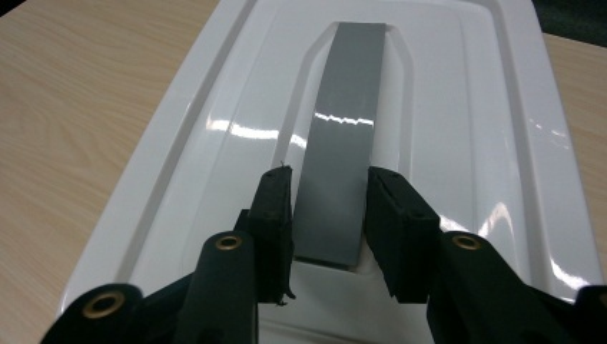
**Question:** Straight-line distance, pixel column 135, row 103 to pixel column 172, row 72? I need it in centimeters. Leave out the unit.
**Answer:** 5.4

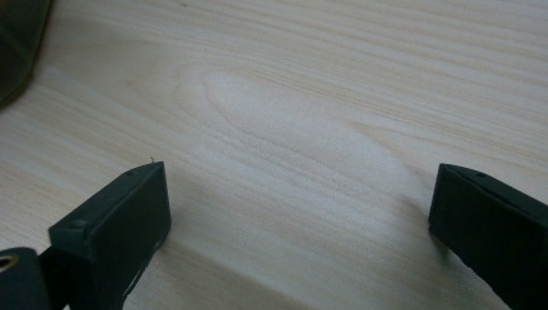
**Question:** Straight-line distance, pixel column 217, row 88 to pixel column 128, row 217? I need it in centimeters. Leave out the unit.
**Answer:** 7.8

